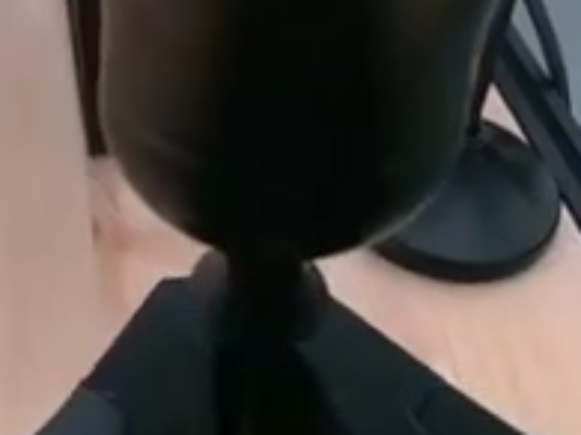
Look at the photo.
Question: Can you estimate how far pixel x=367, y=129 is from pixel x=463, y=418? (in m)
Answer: 0.022 metres

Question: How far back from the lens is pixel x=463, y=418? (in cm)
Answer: 7.3 centimetres

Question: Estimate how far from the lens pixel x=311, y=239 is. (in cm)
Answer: 8.4 centimetres

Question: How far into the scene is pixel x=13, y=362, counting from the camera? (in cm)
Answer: 26.4 centimetres

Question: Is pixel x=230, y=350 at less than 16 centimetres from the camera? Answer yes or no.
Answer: yes

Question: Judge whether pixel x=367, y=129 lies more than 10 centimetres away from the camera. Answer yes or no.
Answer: no

